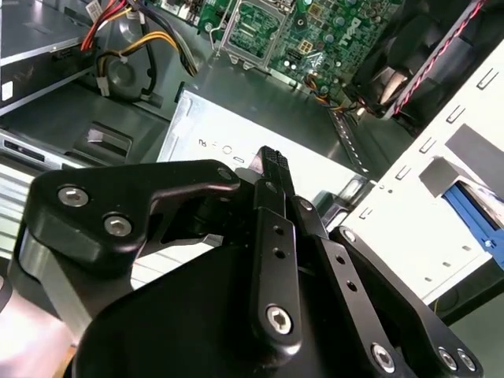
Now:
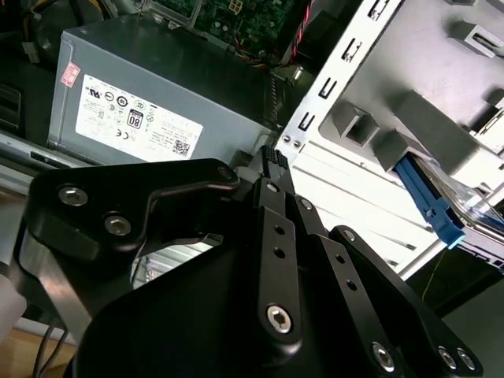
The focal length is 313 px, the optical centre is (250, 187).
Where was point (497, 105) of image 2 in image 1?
out of view
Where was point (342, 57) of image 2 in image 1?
[447, 120]
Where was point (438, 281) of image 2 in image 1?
hidden
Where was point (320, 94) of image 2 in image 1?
[420, 150]
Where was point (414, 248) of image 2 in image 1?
[449, 265]
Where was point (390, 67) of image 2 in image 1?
hidden
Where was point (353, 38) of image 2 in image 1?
[459, 105]
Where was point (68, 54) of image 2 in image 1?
[184, 109]
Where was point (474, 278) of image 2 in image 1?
[485, 285]
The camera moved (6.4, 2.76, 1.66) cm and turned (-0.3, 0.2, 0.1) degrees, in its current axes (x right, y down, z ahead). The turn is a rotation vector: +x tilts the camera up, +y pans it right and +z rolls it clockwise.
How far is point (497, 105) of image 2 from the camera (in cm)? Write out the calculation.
Same point in image 1: out of view, so can't triangulate
Estimated depth: about 32.6 cm
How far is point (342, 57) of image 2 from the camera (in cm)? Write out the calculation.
Same point in image 1: (447, 120)
Lens distortion: small
Corrected for the turn = (447, 120) rotated by (0.3, -0.2, -0.1) degrees = (446, 118)
Disparity in x = 446 - 342 = 104 px
Pixels from centre = 446 - 250 = 196 px
Depth = (focal length * move right - pixels from centre * move ahead) / disparity = (313 * 6.4 - 196 * 1.66) / 104 = (2003.2 - 325.36) / 104 = 1677.84 / 104 = 16.1 cm
